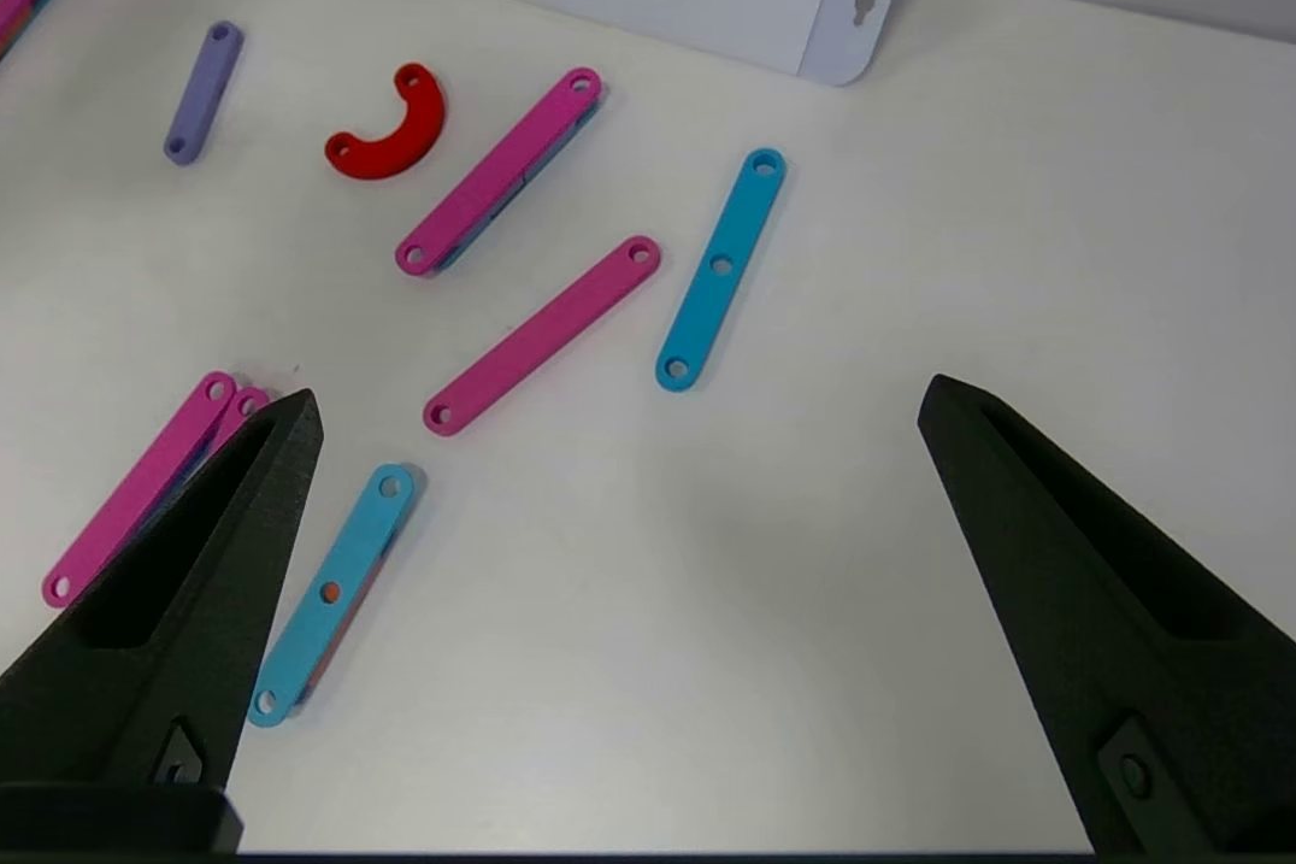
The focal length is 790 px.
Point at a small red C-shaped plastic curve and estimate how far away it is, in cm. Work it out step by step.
Pixel: (370, 160)
Edges: (348, 175), (437, 86)
Size in the image = √((437 - 348)² + (175 - 86)²) = 126 px
Actual size ≈ 6.3 cm
Depth = focal length × actual size / size in the image = 790 × 6.3 / 126 = 39.5 cm
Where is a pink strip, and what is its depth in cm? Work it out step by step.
Pixel: (628, 265)
Edges: (428, 428), (655, 243)
Size in the image = √((655 - 428)² + (428 - 243)²) = 293 px
Actual size ≈ 12.8 cm
Depth = focal length × actual size / size in the image = 790 × 12.8 / 293 = 34.5 cm
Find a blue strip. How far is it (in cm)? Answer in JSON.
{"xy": [750, 203], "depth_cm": 34.0}
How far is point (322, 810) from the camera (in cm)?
31.2
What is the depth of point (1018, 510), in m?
0.10
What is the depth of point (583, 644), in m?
0.31
